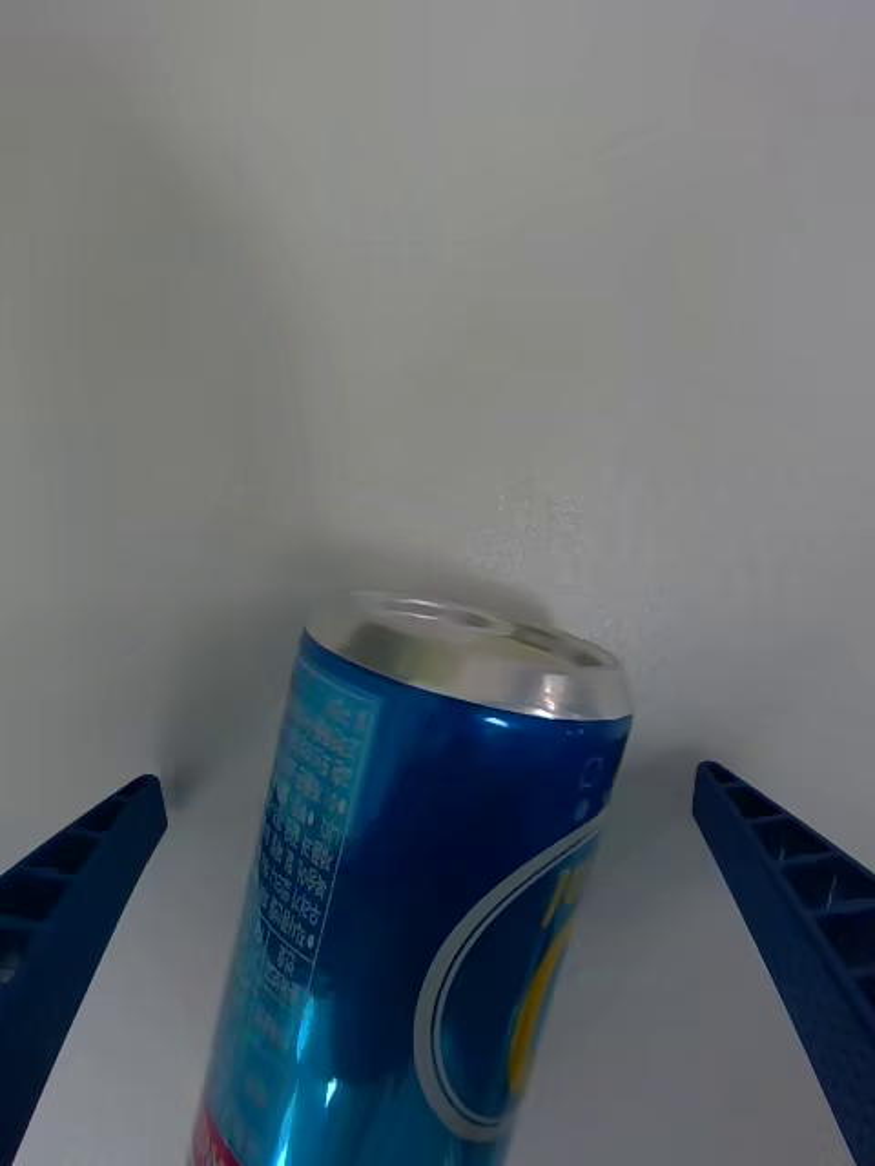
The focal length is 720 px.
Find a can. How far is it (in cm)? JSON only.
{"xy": [429, 893], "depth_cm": 9.1}
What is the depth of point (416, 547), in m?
0.138
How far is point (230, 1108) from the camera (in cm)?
10.3
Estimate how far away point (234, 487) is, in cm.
13.6
